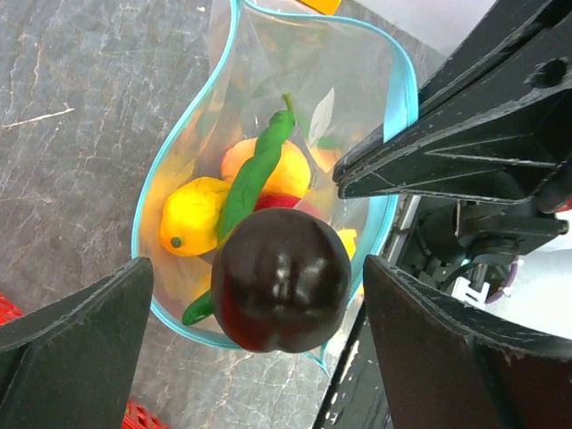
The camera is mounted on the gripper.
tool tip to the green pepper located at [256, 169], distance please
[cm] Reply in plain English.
Distance from the fingertips to the green pepper located at [256, 169]: 5.9 cm.
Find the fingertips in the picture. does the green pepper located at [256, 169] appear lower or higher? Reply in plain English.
In the picture, the green pepper located at [256, 169] appears higher than the fingertips.
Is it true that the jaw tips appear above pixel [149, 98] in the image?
No.
